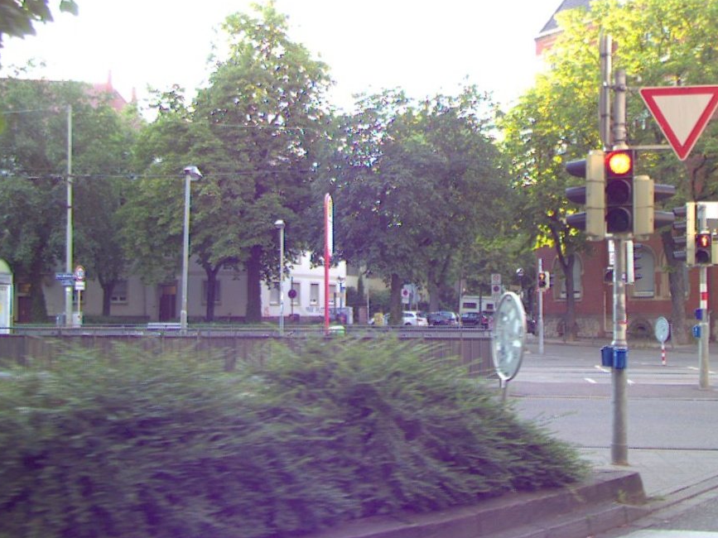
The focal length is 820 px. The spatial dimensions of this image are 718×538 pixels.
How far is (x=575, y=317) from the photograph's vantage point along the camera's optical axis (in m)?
45.4

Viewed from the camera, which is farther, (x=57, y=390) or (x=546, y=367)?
(x=546, y=367)

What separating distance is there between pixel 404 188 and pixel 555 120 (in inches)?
385

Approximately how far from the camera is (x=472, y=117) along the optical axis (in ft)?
106

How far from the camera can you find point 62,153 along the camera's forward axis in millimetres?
39994

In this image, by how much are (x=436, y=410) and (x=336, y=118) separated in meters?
26.3

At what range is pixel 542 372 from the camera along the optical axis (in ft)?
58.7

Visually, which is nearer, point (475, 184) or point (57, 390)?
point (57, 390)

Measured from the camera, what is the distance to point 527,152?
133 feet

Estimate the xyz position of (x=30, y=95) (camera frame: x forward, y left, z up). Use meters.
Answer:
(39.72, 16.12, 8.17)

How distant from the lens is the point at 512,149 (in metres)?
38.1

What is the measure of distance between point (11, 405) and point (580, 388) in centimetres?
1173

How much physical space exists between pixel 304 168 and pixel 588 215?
30.1 m

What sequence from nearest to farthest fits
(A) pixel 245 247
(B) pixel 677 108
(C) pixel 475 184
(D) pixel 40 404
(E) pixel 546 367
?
(D) pixel 40 404 < (B) pixel 677 108 < (E) pixel 546 367 < (C) pixel 475 184 < (A) pixel 245 247

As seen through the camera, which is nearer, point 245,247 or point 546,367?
point 546,367

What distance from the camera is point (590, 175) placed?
8.46 metres

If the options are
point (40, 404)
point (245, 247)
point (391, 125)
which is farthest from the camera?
point (245, 247)

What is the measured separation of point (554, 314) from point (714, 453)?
38.7 m

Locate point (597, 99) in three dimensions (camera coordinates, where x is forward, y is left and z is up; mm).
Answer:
(8544, -2467, 1683)

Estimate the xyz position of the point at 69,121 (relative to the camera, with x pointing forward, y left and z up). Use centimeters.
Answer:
(4027, 1439, 705)

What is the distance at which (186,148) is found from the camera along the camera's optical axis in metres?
35.3

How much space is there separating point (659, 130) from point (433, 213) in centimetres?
2682

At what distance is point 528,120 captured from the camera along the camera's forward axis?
124 ft
